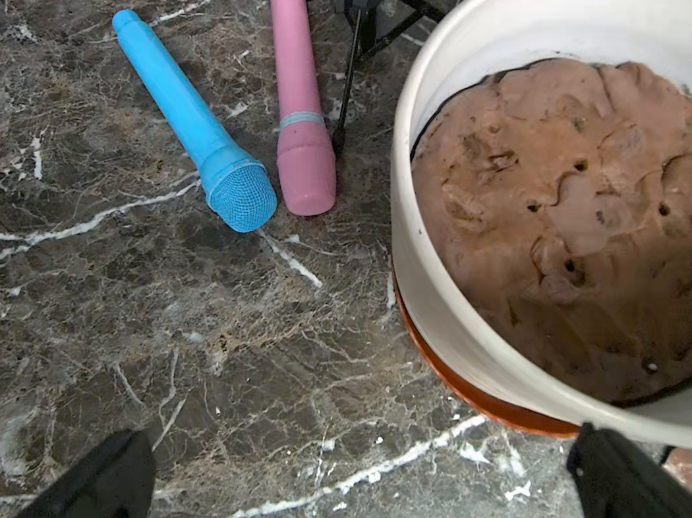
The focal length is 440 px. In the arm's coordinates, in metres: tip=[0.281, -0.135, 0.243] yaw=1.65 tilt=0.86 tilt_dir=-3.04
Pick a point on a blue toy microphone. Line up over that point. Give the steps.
Blue toy microphone: pixel (238, 191)
Spot straight below the gripper: (370, 409)
Gap right in the image ≈ -0.093 m
Gap up in the image ≈ 0.137 m
Image right, in the arm's axes = (cos(yaw), sin(yaw)) = (cos(1.65), sin(1.65)) = (-0.079, 0.997)
Image up, in the arm's axes = (-sin(yaw), cos(yaw)) = (-0.997, -0.079)
Move = gap right · image right + gap up · image up = -0.093 · (-0.079, 0.997) + 0.137 · (-0.997, -0.079) = (-0.129, -0.104) m
Target = tip + move = (0.281, -0.135) + (-0.129, -0.104) = (0.152, -0.239) m
Length of the move = √((-0.129)² + (-0.104)²) = 0.166 m
Already lined up (within 0.02 m)? 0.166 ≥ 0.02, so no
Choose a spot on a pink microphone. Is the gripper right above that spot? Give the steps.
Pink microphone: pixel (304, 148)
Spot straight below the gripper: (370, 409)
Gap right in the image ≈ -0.046 m
Gap up in the image ≈ 0.166 m
Image right, in the arm's axes = (cos(yaw), sin(yaw)) = (cos(1.65), sin(1.65)) = (-0.079, 0.997)
Image up, in the arm's axes = (-sin(yaw), cos(yaw)) = (-0.997, -0.079)
Move = gap right · image right + gap up · image up = -0.046 · (-0.079, 0.997) + 0.166 · (-0.997, -0.079) = (-0.162, -0.059) m
Target = tip + move = (0.281, -0.135) + (-0.162, -0.059) = (0.119, -0.194) m
Length of the move = √((-0.162)² + (-0.059)²) = 0.172 m
Lined up (within 0.02 m)? 0.172 ≥ 0.02, so no
